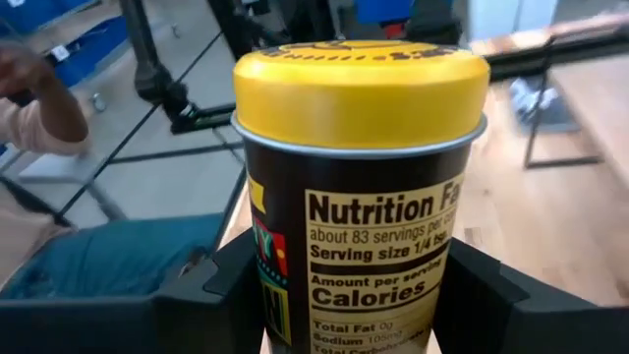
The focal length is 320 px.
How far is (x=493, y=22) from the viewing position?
64.04 inches

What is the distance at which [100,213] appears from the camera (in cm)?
200.1

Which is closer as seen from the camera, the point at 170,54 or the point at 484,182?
the point at 484,182

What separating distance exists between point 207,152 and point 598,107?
2.091m

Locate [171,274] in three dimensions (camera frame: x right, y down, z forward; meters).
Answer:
(-0.195, 0.128, 0.428)

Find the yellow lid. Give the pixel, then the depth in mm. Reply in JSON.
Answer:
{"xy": [359, 80], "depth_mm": 44}

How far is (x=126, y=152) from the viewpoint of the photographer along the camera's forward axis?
2.493 metres

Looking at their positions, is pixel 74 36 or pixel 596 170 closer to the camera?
pixel 596 170

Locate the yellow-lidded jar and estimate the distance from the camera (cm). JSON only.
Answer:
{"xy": [359, 187], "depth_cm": 5.3}

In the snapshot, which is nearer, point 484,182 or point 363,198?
point 363,198

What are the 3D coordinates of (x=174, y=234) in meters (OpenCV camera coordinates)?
(-0.252, 0.097, 0.566)

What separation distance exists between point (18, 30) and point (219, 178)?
8.193 feet

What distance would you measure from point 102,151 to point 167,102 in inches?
92.86

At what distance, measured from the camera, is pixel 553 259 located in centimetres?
35.5

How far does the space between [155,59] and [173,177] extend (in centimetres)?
146.0

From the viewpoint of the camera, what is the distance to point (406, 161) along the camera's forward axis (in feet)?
0.170

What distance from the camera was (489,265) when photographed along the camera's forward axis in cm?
7.3

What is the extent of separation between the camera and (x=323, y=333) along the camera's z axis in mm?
68

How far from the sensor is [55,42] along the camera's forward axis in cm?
324.4
